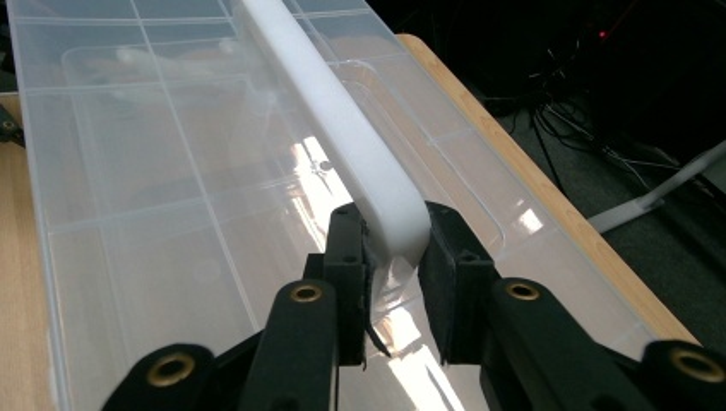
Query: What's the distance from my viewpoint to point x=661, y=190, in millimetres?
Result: 1388 millimetres.
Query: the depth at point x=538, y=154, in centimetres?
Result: 154.0 centimetres.
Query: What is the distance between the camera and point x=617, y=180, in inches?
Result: 61.5 inches.
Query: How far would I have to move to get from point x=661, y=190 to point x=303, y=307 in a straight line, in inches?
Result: 68.7 inches.
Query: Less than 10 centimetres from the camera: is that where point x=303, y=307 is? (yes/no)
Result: Yes.
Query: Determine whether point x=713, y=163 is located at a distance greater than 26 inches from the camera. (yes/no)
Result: Yes.
